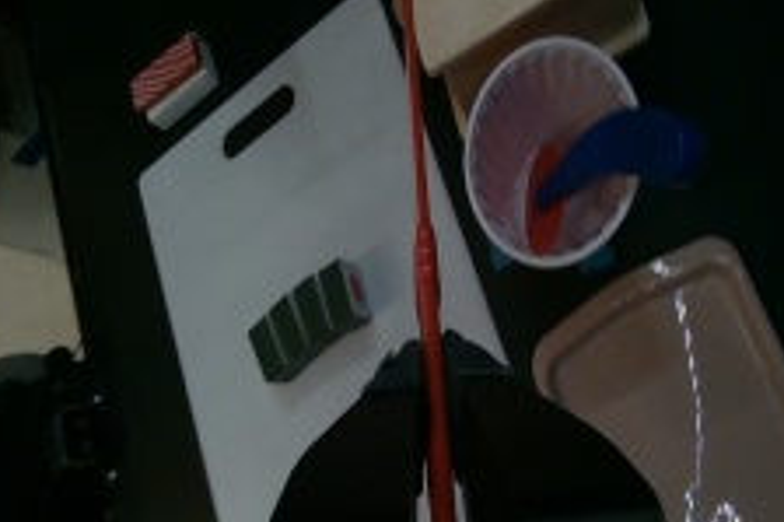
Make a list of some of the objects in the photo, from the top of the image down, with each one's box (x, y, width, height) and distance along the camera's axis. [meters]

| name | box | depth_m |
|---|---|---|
| red and white block | [130, 32, 87, 98] | 0.505 |
| white plastic cup | [466, 35, 171, 235] | 0.348 |
| blue handled utensil | [532, 109, 175, 101] | 0.261 |

